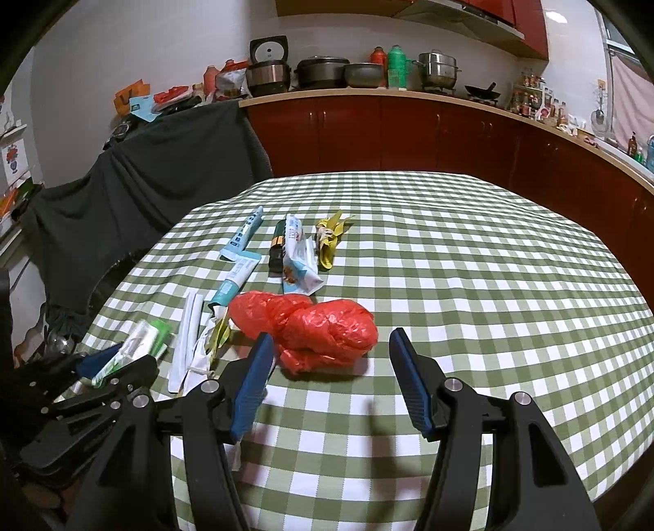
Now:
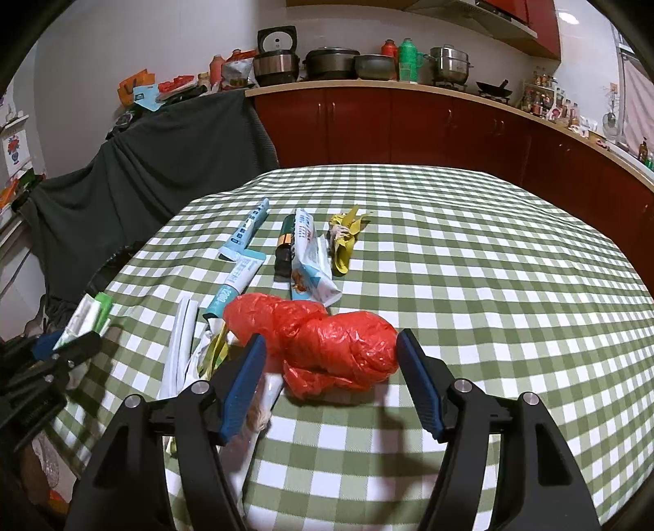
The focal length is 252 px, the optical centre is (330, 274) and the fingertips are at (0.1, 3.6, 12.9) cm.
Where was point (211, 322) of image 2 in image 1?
[215, 309]
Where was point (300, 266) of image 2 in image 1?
[290, 262]
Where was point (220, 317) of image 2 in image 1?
[223, 306]
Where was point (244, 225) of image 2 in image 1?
[241, 230]
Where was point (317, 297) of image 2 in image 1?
[304, 286]
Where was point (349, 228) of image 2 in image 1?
[333, 230]
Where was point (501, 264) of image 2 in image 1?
[473, 258]
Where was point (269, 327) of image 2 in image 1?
[264, 318]
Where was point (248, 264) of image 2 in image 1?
[246, 263]
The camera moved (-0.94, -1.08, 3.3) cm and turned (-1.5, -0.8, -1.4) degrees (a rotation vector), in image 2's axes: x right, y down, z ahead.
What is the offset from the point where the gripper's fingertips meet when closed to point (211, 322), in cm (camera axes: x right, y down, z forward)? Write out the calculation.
Same point in image 1: (215, 309)
Lens distortion: small
With the camera's turn undone = (215, 309) rotated by (1.5, 0.8, 1.4) degrees = (219, 299)
Disparity in y = 299 - 322 = -23 px
Pixels from centre = 299 - 274 = 25 px
Depth = (focal length * move down - pixels from centre * move ahead) / disparity = (252 * (-1.08) - 25 * 3.3) / (-23) = (-272.16 - 82.5) / (-23) = -354.66 / (-23) = 15.4 cm
Right of the camera: about -8.0 cm
Down from the camera: about 3.2 cm
Offset = (right, down, depth) - fingertips = (-8.0, 3.2, 15.4) - (0.1, 3.6, 12.9) = (-8.1, -0.4, 2.5) cm
If I closed now, would that point be between the fingertips? no
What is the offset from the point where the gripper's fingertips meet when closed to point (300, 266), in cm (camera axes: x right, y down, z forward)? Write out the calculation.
Same point in image 1: (290, 262)
Lens distortion: small
With the camera's turn undone = (290, 262) rotated by (1.5, 0.8, 1.4) degrees = (294, 254)
Disparity in y = 254 - 266 = -12 px
Pixels from centre = 254 - 274 = -20 px
Depth = (focal length * move down - pixels from centre * move ahead) / disparity = (252 * (-1.08) - (-20) * 3.3) / (-12) = (-272.16 - (-66)) / (-12) = -206.16 / (-12) = 17.2 cm
Right of the camera = (x - centre x) * depth / focal length = (300 - 330) * 17.2 / 252 = -2.0 cm
Down from the camera = (y - centre y) * depth / focal length = (266 - 274) * 17.2 / 252 = -0.5 cm
Offset = (right, down, depth) - fingertips = (-2.0, -0.5, 17.2) - (0.1, 3.6, 12.9) = (-2.1, -4.1, 4.3) cm
If I closed now, would that point be between the fingertips? no
